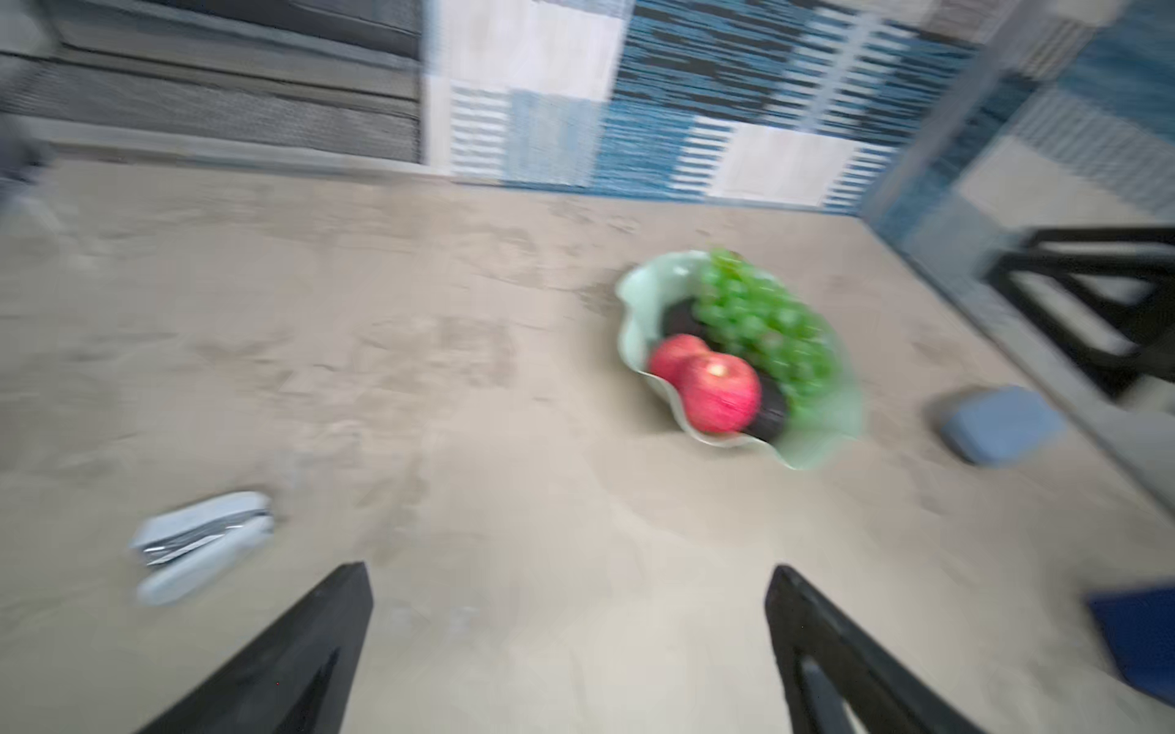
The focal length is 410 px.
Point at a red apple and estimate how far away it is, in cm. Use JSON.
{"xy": [719, 388], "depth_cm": 29.8}
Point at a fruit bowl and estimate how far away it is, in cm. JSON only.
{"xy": [658, 281], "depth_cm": 41.4}
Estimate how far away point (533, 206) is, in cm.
54.7
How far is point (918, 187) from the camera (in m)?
0.719
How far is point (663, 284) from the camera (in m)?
0.419
